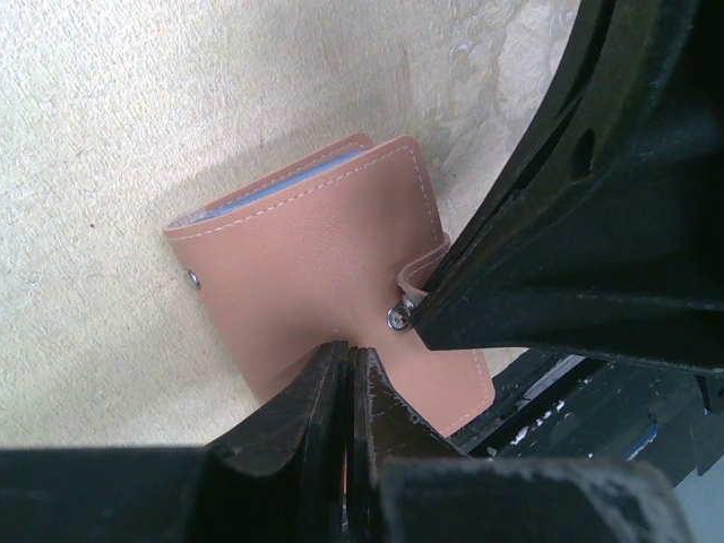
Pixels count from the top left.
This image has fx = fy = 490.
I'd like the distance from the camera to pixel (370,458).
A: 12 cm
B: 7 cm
B
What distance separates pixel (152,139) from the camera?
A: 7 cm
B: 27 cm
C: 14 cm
C
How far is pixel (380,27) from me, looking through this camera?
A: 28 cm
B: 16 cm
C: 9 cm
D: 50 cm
B
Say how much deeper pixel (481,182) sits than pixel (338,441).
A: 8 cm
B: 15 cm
A
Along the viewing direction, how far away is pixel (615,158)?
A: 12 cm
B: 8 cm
B
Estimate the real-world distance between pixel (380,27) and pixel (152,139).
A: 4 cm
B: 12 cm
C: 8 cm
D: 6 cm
C
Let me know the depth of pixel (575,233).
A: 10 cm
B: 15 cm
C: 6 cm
A
